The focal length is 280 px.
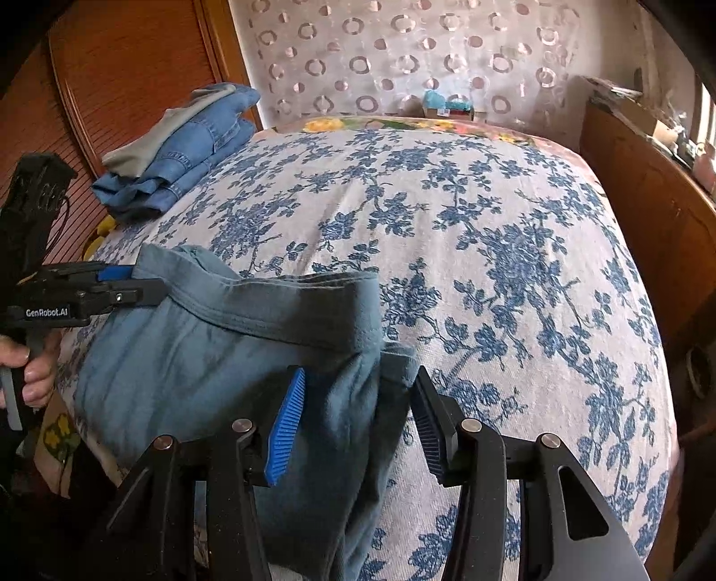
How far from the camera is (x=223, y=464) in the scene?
0.06m

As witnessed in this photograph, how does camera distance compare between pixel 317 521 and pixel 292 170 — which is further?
pixel 292 170

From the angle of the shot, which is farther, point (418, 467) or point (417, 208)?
point (417, 208)

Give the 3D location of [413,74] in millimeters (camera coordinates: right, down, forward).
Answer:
(378, -1540, 1315)

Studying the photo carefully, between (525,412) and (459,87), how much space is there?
2.00 meters

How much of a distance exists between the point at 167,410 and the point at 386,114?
6.825 feet

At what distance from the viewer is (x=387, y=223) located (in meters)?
0.21

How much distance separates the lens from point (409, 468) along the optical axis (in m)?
0.11

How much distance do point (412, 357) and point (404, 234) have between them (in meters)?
0.11

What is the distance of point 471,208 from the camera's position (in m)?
0.21

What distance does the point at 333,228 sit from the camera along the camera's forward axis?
0.22 metres

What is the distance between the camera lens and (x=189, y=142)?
296 mm

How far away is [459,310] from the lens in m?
0.16

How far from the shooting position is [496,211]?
0.21 m

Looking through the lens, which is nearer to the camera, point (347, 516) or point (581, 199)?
point (347, 516)

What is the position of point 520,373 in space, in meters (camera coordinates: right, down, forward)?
(0.088, 0.033, 0.130)

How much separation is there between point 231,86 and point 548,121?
1939mm

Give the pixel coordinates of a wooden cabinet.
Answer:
[648,201]
